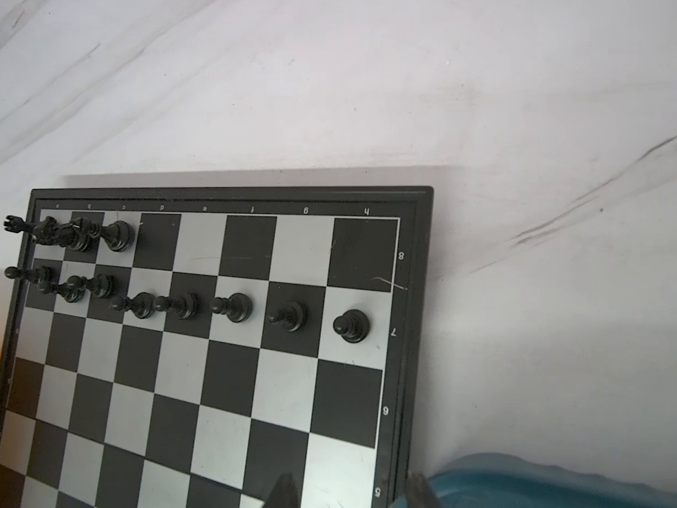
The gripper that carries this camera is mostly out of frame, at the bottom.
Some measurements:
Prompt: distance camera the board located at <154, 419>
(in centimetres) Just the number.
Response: 22.6

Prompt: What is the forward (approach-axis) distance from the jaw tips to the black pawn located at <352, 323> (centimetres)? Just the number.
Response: 8.4

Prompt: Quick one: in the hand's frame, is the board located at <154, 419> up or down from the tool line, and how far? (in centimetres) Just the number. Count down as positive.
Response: 8.3

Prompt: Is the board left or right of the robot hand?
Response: left

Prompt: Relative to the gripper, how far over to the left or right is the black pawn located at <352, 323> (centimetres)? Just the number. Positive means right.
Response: 0.4

